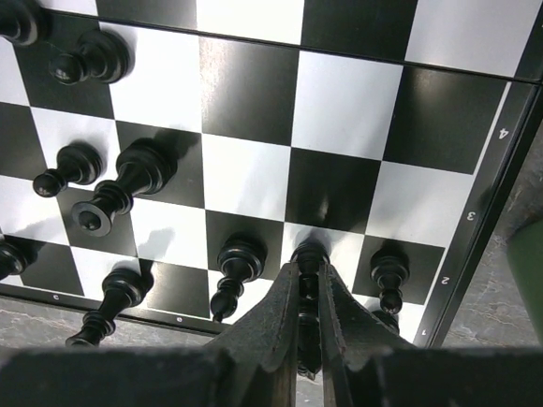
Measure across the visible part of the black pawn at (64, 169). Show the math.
Physical span ≈ 2.4 cm
Endpoints: (33, 180), (101, 157)
Apparent span = sqrt((101 - 33)^2 + (180 - 157)^2) = 72 px
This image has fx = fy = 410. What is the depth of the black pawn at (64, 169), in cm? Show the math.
Depth = focal length * physical span / apparent span = 410 * 2.4 / 72 = 13.7 cm
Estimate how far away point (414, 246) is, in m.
0.157
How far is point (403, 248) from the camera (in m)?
0.158
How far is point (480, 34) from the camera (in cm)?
11.4
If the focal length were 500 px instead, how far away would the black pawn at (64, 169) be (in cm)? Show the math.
Depth = focal length * physical span / apparent span = 500 * 2.4 / 72 = 16.7 cm
